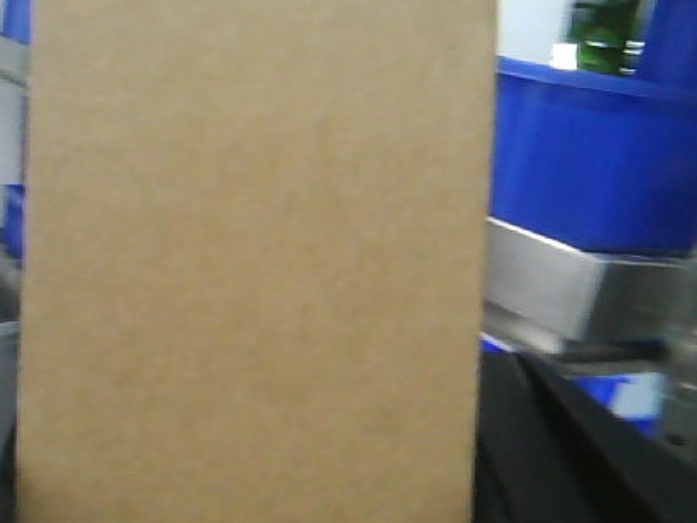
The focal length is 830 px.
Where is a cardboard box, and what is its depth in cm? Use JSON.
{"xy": [254, 212], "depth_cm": 9.5}
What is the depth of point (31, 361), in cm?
8.6
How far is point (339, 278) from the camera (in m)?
0.10
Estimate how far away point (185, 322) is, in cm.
9.4
